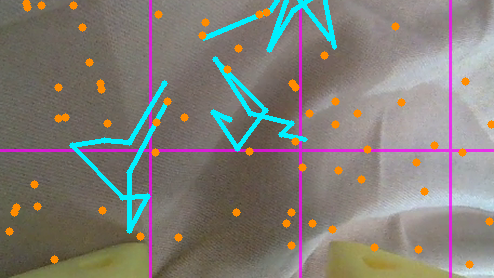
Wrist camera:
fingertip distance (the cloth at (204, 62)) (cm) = 4.5
